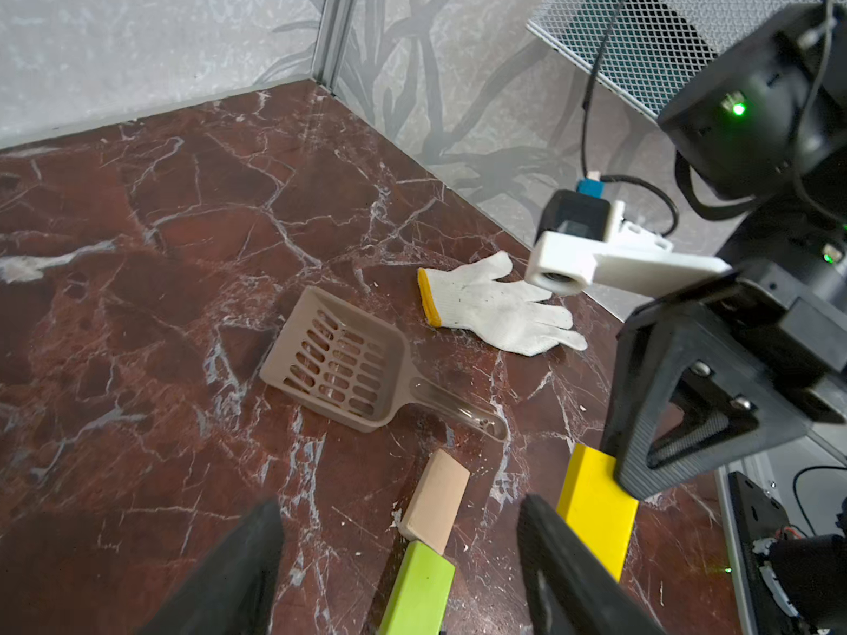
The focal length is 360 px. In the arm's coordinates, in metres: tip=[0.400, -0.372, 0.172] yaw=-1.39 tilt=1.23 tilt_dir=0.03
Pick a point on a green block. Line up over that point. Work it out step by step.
Green block: at (415, 611)
Going straight down, the gripper lands at: (292, 590)
Gap right in the image ≈ 0.070 m
Gap up in the image ≈ -0.008 m
Image right, in the arm's axes = (cos(yaw), sin(yaw)) = (cos(-1.39), sin(-1.39)) = (0.180, -0.984)
Image up, in the arm's axes = (-sin(yaw), cos(yaw)) = (0.984, 0.180)
Move = gap right × image right + gap up × image up = 0.070 × (0.180, -0.984) + (-0.008) × (0.984, 0.180) = (0.005, -0.070) m
New position = tip + move = (0.400, -0.372) + (0.005, -0.070) = (0.405, -0.442) m
Distance to move = √(0.005² + (-0.070)²) = 0.070 m
Lined up before moving (within 0.02 m)? 0.070 ≥ 0.02, so no
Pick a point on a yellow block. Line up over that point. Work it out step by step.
Yellow block: at (595, 505)
Going straight down, the gripper lands at: (292, 590)
Gap right in the image ≈ 0.119 m
Gap up in the image ≈ 0.025 m
Image right, in the arm's axes = (cos(yaw), sin(yaw)) = (cos(-1.39), sin(-1.39)) = (0.180, -0.984)
Image up, in the arm's axes = (-sin(yaw), cos(yaw)) = (0.984, 0.180)
Move = gap right × image right + gap up × image up = 0.119 × (0.180, -0.984) + 0.025 × (0.984, 0.180) = (0.046, -0.113) m
New position = tip + move = (0.400, -0.372) + (0.046, -0.113) = (0.446, -0.485) m
Distance to move = √(0.046² + (-0.113)²) = 0.122 m
Lined up before moving (within 0.02 m)? 0.122 ≥ 0.02, so no
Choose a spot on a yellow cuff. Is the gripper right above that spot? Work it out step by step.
Yellow cuff: at (433, 318)
Going straight down, the gripper lands at: (292, 590)
Gap right in the image ≈ 0.096 m
Gap up in the image ≈ 0.207 m
Image right, in the arm's axes = (cos(yaw), sin(yaw)) = (cos(-1.39), sin(-1.39)) = (0.180, -0.984)
Image up, in the arm's axes = (-sin(yaw), cos(yaw)) = (0.984, 0.180)
Move = gap right × image right + gap up × image up = 0.096 × (0.180, -0.984) + 0.207 × (0.984, 0.180) = (0.221, -0.057) m
New position = tip + move = (0.400, -0.372) + (0.221, -0.057) = (0.621, -0.429) m
Distance to move = √(0.221² + (-0.057)²) = 0.228 m
Lined up (within 0.02 m)? 0.228 ≥ 0.02, so no
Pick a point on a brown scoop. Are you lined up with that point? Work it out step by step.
Brown scoop: at (339, 362)
Going straight down, the gripper lands at: (292, 590)
Gap right in the image ≈ 0.011 m
Gap up in the image ≈ 0.142 m
Image right, in the arm's axes = (cos(yaw), sin(yaw)) = (cos(-1.39), sin(-1.39)) = (0.180, -0.984)
Image up, in the arm's axes = (-sin(yaw), cos(yaw)) = (0.984, 0.180)
Move = gap right × image right + gap up × image up = 0.011 × (0.180, -0.984) + 0.142 × (0.984, 0.180) = (0.142, 0.015) m
New position = tip + move = (0.400, -0.372) + (0.142, 0.015) = (0.542, -0.357) m
Distance to move = √(0.142² + 0.015²) = 0.143 m
Lined up (within 0.02 m)? 0.143 ≥ 0.02, so no
